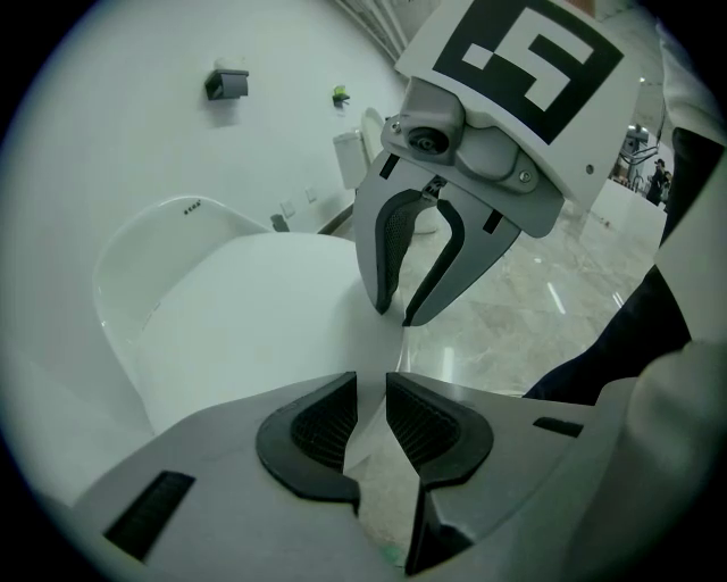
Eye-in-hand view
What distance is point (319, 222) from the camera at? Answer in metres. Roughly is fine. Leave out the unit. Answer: 1.22
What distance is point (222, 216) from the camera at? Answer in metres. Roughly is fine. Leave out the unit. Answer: 0.33
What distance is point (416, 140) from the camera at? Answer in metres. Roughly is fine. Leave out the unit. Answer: 0.06
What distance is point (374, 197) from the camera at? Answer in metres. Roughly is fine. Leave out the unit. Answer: 0.10
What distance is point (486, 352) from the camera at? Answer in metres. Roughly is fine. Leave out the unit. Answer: 0.49
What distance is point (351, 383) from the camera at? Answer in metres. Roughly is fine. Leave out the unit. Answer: 0.09
